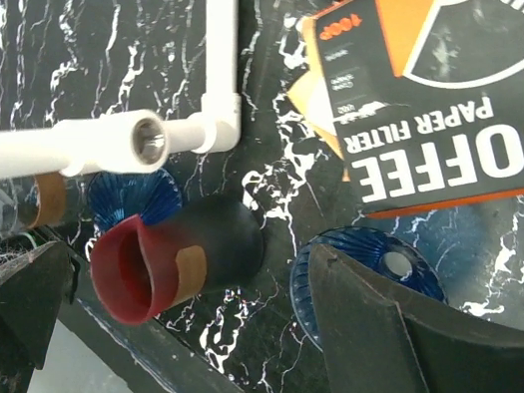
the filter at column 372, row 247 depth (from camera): 29.0 centimetres
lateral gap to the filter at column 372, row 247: 12.0 centimetres right
